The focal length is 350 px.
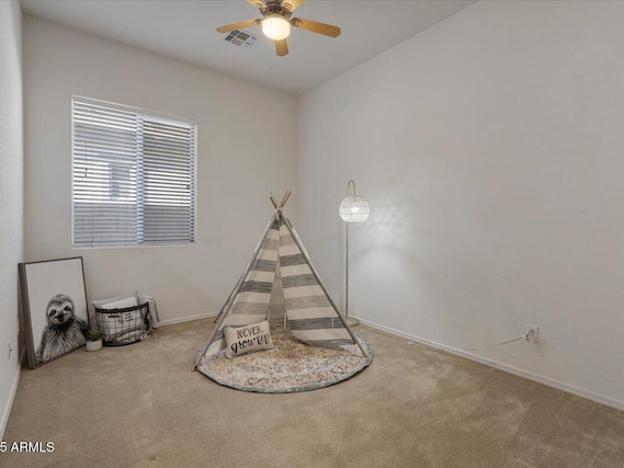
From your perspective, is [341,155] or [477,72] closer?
[477,72]

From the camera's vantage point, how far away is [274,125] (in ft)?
15.0

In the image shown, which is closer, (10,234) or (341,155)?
(10,234)

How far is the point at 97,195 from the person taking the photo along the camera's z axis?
343cm

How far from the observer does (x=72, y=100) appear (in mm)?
3269

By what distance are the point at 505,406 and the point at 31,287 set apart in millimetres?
3508

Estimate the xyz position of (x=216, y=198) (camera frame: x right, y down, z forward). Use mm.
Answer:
(-1116, -413, 4116)

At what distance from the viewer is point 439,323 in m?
3.00

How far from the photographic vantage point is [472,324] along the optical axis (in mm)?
2759

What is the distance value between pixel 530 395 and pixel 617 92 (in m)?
1.95

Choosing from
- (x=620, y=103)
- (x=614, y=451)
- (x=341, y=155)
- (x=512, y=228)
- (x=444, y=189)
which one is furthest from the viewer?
(x=341, y=155)

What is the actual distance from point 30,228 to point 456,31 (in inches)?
158

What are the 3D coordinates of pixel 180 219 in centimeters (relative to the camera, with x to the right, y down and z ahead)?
(-147, -16, 394)

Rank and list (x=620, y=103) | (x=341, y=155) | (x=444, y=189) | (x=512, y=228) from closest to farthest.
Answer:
(x=620, y=103), (x=512, y=228), (x=444, y=189), (x=341, y=155)

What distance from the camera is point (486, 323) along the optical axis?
267cm

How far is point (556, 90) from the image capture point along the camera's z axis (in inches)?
89.3

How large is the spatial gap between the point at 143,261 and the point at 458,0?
3732 millimetres

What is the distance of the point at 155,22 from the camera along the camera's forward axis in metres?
3.09

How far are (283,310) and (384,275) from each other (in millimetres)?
1089

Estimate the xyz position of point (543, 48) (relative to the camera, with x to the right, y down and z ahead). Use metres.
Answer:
(1.61, -1.29, 2.34)

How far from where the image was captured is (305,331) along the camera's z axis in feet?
10.0

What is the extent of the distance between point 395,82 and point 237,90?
1.93 m

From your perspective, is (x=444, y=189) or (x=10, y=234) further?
(x=444, y=189)
